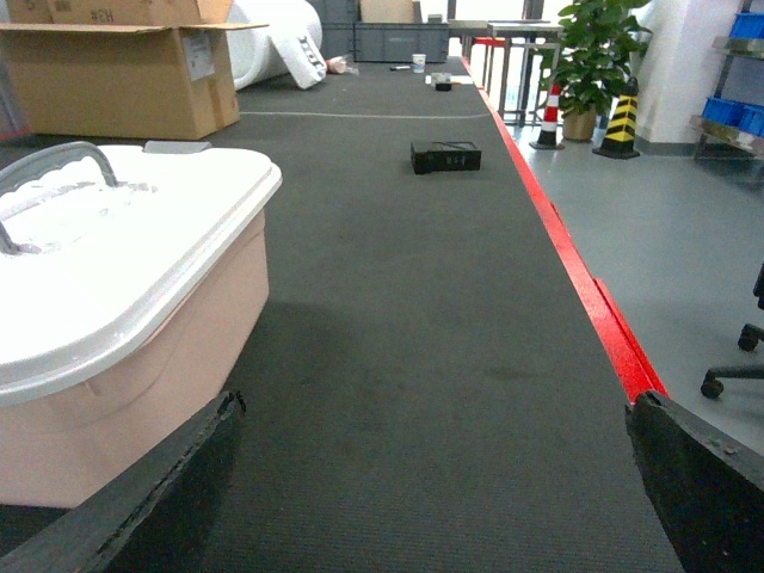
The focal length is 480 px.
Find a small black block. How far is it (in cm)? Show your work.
Location: (444, 156)
Edges: (411, 158), (480, 158)
Size in pixels = 480 - 411 = 69 px
Real size ~ 14.4 cm
Distance from the camera = focal length * real size / size in pixels = 480 * 14.4 / 69 = 100.2 cm
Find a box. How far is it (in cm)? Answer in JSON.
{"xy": [133, 370], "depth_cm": 25.7}
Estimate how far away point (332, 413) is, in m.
0.394
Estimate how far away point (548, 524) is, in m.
0.311
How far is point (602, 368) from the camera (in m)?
0.443
